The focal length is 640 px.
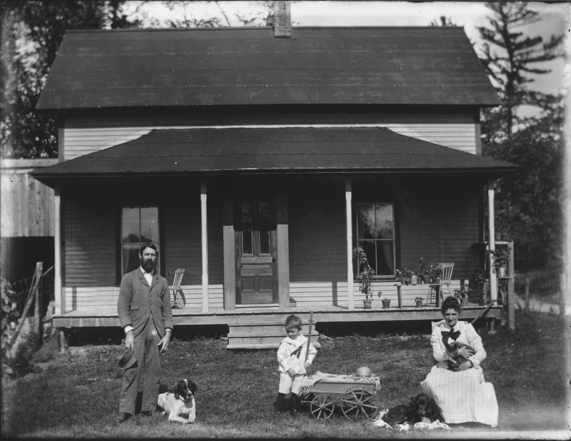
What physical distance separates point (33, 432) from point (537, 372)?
6.88m

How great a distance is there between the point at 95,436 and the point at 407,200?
8.80 metres

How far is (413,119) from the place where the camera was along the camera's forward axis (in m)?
14.5

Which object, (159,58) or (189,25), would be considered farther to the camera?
(189,25)

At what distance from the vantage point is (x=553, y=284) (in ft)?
59.2

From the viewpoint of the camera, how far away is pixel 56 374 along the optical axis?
9.98 metres

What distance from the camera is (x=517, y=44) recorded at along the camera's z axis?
944 inches

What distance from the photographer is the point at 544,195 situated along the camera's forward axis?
2245 cm

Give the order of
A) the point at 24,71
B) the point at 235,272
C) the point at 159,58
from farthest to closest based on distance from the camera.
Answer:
the point at 24,71
the point at 159,58
the point at 235,272

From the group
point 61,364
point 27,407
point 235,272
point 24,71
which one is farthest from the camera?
point 24,71

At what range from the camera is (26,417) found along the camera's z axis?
23.9ft

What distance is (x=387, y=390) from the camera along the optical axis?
8.75m

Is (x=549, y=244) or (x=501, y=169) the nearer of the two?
(x=501, y=169)

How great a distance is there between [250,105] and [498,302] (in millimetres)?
6628

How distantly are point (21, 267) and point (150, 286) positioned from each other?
1086cm

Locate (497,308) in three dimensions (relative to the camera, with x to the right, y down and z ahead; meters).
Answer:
(4.07, 1.68, 12.28)

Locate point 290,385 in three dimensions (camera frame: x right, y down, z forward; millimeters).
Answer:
(64, 1953, 7562)

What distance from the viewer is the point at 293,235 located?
45.0 ft

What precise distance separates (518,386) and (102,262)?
871 centimetres

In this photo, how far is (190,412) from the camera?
728cm

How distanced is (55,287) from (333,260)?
5.66 metres

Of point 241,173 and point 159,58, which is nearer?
point 241,173

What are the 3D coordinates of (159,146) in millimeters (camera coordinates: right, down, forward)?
(-2629, -1546, 13313)
